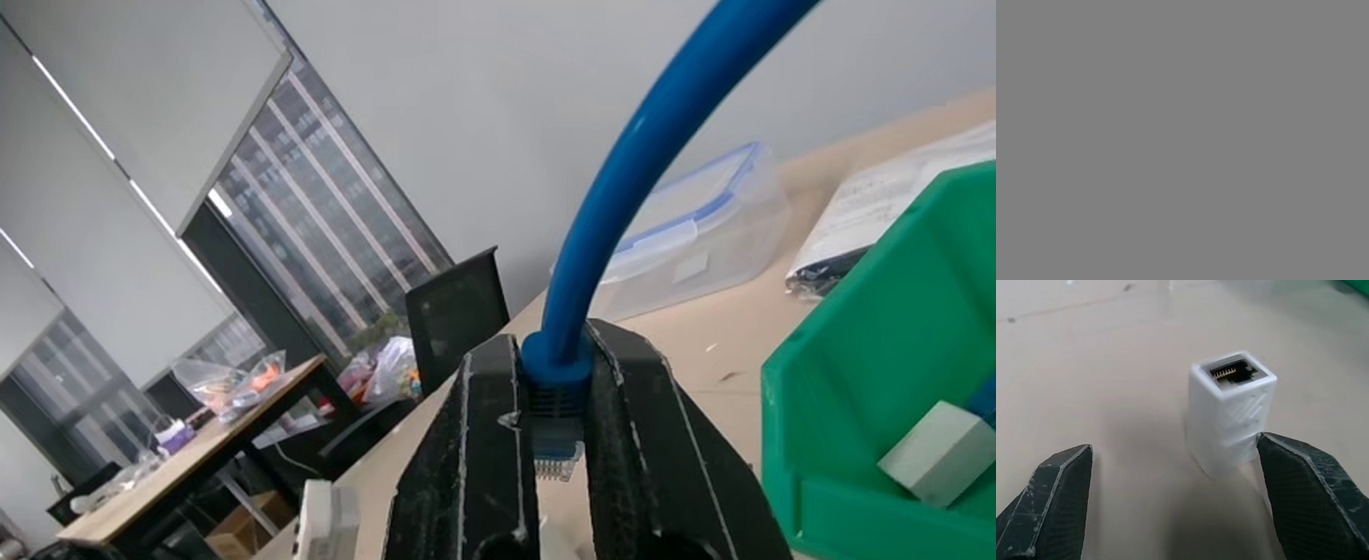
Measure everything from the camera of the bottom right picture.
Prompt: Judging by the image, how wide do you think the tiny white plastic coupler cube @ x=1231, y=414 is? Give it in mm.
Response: 24 millimetres

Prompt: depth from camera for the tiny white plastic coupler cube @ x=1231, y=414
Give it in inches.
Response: 3.5 inches

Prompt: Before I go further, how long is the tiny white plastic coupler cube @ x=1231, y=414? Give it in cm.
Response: 3.9 centimetres

